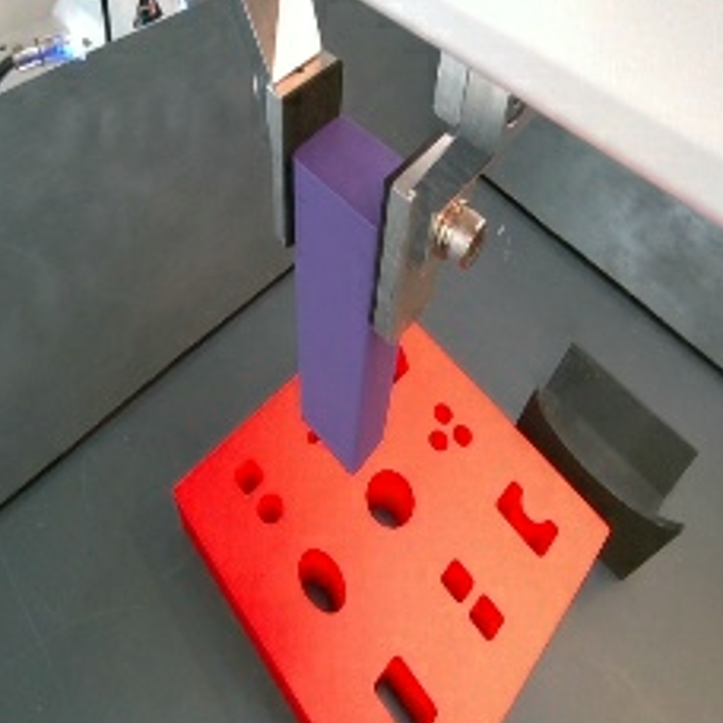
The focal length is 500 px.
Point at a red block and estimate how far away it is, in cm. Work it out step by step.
Pixel: (401, 604)
Edge pixels: (273, 672), (522, 442)
Size in pixels = sqrt((522 - 273)^2 + (672 - 442)^2) = 339 px
Real size ≈ 22.8 cm
Depth = focal length * real size / size in pixels = 500 * 22.8 / 339 = 33.6 cm
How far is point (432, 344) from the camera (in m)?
0.43
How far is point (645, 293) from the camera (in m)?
0.53
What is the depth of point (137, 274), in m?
0.44
